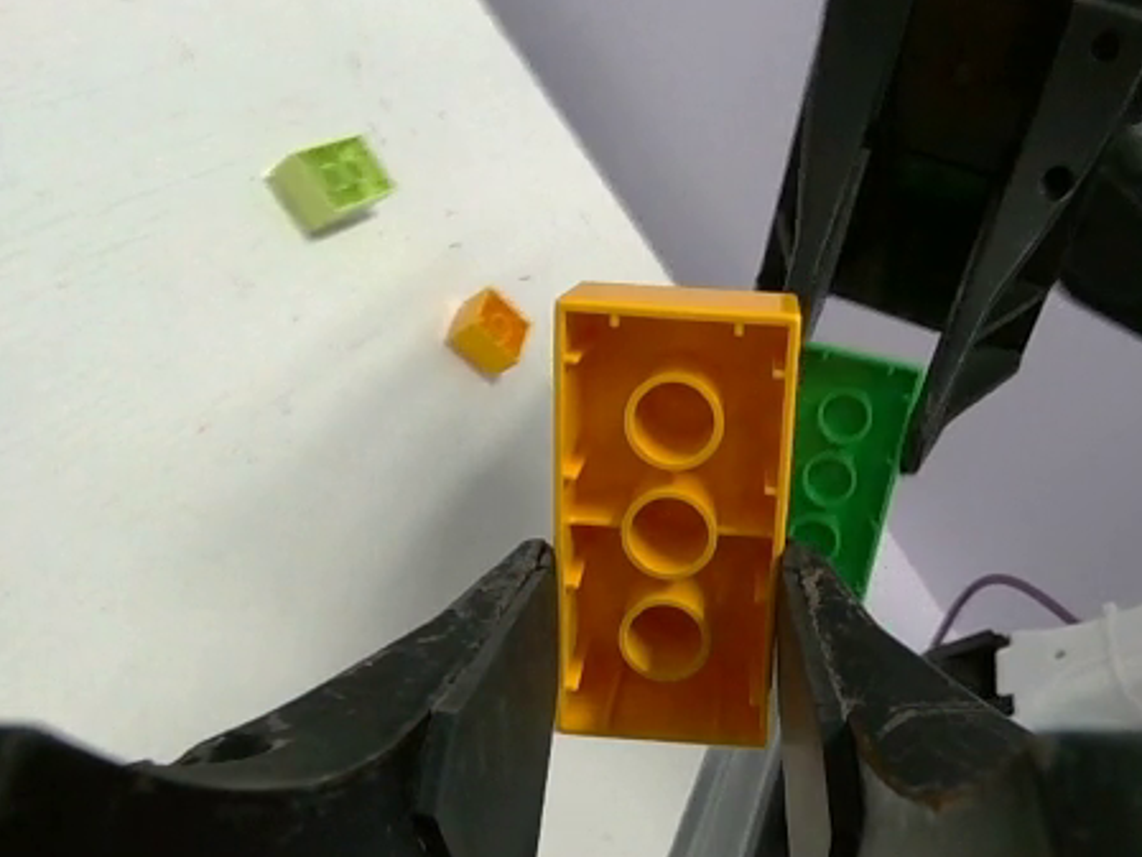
If the image is turned a quarter turn counterclockwise, does the green lego at x=335, y=182 end up higher or lower than the orange lego at x=676, y=378?

lower

In which direction, rightward or leftward from the camera, would a sideways sweep of the green lego at x=335, y=182 bring it into contact with the orange lego at x=676, y=378?

rightward

For a loop over y counting up from 0 in top-left-origin pixel coordinates, which is reached first, the orange lego at x=676, y=378 or the green lego at x=335, y=182?

the green lego

